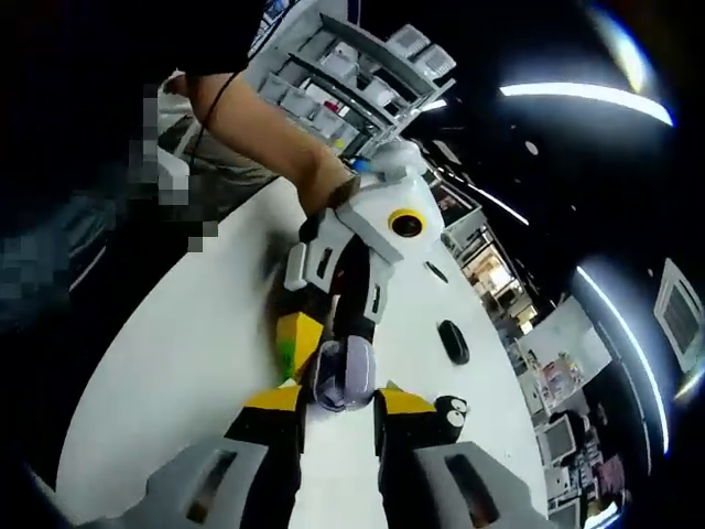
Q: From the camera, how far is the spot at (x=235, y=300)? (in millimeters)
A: I'd estimate 155 millimeters.
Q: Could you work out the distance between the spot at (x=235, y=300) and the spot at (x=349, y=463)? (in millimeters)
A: roughly 142 millimeters
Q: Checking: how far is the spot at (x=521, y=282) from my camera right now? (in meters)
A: About 4.503 meters.
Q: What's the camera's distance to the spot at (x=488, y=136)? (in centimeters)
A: The depth is 273.9 centimeters.
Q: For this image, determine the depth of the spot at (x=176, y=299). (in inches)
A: I'd say 4.7 inches.
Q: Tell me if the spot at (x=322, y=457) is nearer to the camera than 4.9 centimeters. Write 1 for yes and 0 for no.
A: 0
